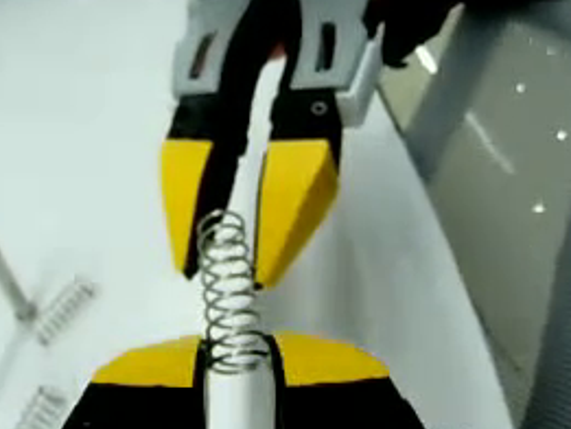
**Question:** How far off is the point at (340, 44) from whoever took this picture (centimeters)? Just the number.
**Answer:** 16.2

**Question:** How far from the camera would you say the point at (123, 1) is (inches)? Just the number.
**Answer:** 33.3

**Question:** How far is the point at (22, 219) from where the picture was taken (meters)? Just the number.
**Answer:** 0.327

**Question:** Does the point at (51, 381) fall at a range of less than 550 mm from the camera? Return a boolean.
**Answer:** True

